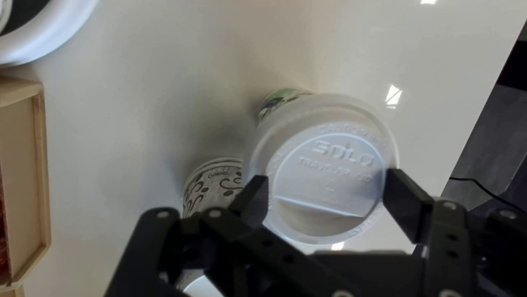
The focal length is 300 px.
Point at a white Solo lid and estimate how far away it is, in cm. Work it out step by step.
Position in the image: (322, 149)
Edge pixels: (295, 240), (343, 95)
Apparent span = √((343 − 295)² + (240 − 95)²) = 153 px
True span ≈ 8.3 cm
Depth = focal length × true span / apparent span = 300 × 8.3 / 153 = 16.3 cm
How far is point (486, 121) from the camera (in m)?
1.278
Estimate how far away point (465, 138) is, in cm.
30.1
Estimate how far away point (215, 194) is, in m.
0.237
